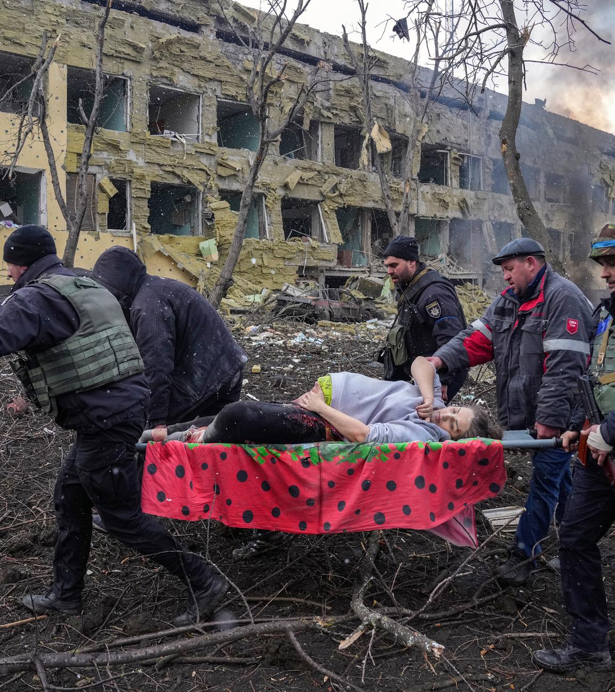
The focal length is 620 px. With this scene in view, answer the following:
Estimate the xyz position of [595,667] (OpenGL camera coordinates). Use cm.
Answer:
(125, -139, -269)

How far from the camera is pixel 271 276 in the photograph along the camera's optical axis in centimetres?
2033

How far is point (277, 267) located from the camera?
805 inches

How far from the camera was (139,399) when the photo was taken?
3.03m

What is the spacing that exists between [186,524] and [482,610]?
2006 millimetres

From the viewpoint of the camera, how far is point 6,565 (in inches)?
149

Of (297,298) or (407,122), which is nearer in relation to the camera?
(297,298)

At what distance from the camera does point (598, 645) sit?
2.71 metres

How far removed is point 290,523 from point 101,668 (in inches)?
41.5

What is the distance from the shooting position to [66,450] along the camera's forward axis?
5.68 meters

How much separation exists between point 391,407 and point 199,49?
1884cm

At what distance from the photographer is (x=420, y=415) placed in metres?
3.39

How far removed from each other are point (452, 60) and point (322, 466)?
4946 mm

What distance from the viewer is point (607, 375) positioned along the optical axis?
265 cm

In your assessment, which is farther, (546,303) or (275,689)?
(546,303)

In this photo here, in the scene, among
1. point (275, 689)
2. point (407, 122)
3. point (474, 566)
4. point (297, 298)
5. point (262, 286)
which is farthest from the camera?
point (407, 122)

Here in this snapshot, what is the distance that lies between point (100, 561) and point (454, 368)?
99.0 inches

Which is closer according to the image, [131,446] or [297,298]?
[131,446]

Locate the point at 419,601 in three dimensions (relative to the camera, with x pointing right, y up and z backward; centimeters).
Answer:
(61, -138, -336)

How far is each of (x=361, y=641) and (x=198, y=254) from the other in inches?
667

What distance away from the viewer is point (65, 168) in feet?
54.5

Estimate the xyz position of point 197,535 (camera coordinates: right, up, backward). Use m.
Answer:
(-0.71, -1.22, -3.98)

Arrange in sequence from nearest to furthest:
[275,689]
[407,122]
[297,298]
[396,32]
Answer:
[275,689] < [396,32] < [297,298] < [407,122]
